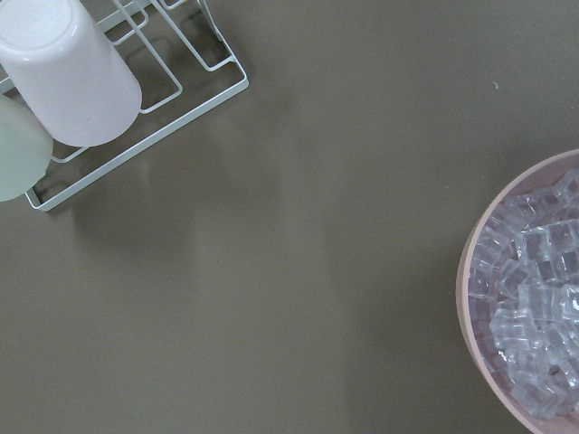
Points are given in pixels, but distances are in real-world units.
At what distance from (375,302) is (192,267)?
0.164 metres

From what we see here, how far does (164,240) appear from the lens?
38.0 cm

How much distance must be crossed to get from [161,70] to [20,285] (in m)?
0.239

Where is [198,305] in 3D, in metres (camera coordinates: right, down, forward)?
(-0.080, 0.075, 0.370)

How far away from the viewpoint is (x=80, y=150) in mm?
394

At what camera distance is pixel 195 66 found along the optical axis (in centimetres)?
40.1

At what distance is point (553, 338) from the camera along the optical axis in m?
0.291

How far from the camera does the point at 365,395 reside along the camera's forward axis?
1.151ft

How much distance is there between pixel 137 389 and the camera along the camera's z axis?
0.363 m

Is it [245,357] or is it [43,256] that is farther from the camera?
[43,256]

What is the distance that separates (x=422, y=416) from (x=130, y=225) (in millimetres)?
301

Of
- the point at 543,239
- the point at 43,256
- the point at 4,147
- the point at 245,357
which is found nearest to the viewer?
the point at 4,147

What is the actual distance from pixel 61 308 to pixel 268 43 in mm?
309

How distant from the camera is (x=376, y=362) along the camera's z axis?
1.161ft

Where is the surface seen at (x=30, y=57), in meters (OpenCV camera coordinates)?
(-0.146, -0.091, 0.236)

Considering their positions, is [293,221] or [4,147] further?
[293,221]

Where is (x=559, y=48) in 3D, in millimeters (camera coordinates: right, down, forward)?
(246, -156, 382)

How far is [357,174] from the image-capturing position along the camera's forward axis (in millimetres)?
377

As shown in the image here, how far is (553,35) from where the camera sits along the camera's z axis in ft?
1.260

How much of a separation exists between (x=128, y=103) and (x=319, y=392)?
27.4cm

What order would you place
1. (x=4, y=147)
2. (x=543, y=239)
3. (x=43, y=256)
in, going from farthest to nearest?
1. (x=43, y=256)
2. (x=543, y=239)
3. (x=4, y=147)

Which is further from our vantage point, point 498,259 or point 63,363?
point 63,363

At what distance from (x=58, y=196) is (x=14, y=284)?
90 millimetres
